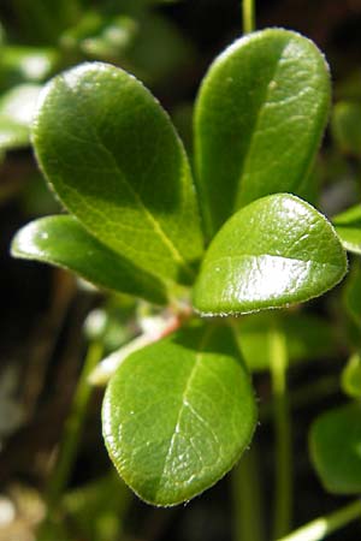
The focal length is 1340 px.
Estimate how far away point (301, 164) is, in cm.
10.4
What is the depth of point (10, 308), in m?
0.163
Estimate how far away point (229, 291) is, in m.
0.093
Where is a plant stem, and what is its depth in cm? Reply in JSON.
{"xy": [74, 428], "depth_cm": 13.3}
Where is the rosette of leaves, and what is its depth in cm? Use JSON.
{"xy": [189, 238], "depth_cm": 10.7}
